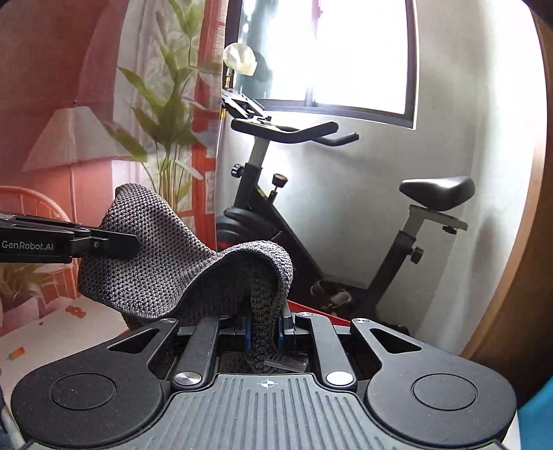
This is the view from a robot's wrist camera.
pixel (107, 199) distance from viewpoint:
0.51 m
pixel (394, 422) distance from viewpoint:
0.04 m
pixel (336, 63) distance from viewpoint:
0.98 m
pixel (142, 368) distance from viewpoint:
0.06 m
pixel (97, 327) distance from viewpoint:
0.42 m
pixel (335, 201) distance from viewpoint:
1.06 m
